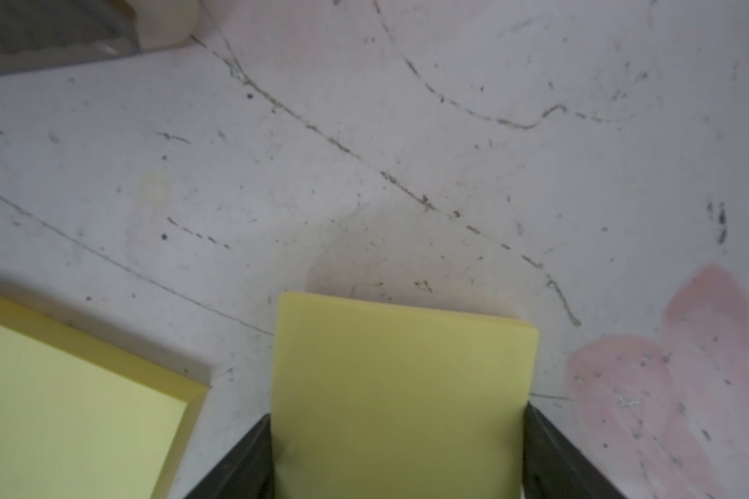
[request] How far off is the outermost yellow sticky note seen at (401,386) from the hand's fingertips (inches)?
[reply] 0.9 in.
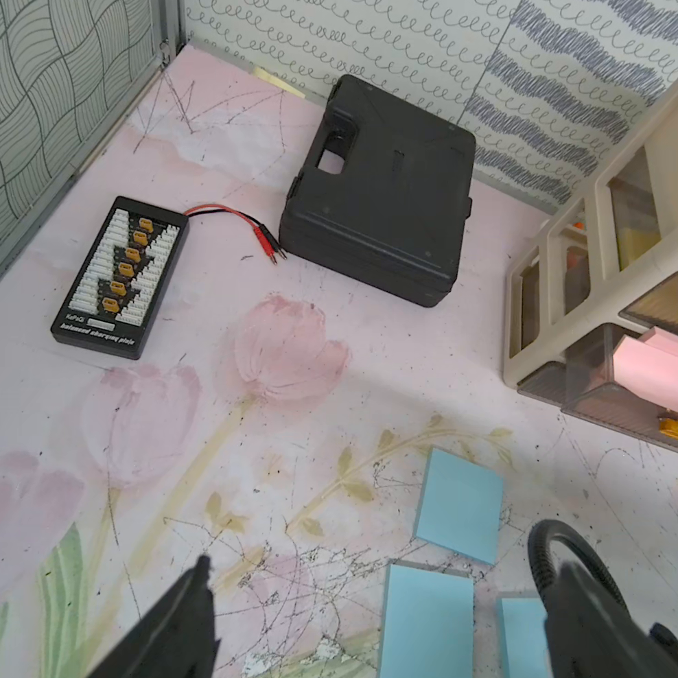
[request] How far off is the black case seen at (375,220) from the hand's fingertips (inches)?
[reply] 15.9 in.
